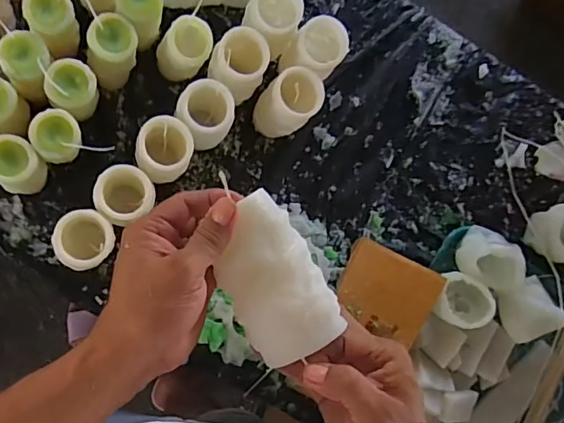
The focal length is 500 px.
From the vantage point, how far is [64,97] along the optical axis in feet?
1.725

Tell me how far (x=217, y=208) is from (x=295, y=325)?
9.7 centimetres

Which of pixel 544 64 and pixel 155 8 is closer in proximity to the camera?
pixel 155 8

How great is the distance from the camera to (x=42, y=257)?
603mm

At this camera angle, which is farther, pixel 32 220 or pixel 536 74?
pixel 536 74

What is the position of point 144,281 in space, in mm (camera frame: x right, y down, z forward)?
(-86, 44, 304)

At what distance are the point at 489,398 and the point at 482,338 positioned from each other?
0.292 ft

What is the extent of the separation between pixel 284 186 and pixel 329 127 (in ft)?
0.350

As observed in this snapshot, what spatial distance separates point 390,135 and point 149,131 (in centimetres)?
36.2

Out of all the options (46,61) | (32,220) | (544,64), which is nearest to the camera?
(46,61)

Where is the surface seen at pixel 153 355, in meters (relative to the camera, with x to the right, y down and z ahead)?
(-0.084, 0.094, 0.314)

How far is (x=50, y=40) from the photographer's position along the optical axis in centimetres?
53.9

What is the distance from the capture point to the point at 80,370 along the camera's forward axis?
0.300 meters

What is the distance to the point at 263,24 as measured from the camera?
60.4 cm

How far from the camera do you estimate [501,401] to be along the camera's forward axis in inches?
27.77

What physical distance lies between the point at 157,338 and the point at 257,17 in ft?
1.408

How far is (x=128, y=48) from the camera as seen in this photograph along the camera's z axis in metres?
0.557

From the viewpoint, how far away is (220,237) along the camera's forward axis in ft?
1.098

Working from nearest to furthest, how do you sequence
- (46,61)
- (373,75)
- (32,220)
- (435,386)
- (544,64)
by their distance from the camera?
(46,61), (32,220), (435,386), (373,75), (544,64)

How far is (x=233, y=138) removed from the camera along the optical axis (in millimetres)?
686

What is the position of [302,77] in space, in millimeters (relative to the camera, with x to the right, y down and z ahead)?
(22, -156, 597)

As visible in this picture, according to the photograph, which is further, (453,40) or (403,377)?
(453,40)

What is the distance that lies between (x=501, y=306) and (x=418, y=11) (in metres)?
0.440
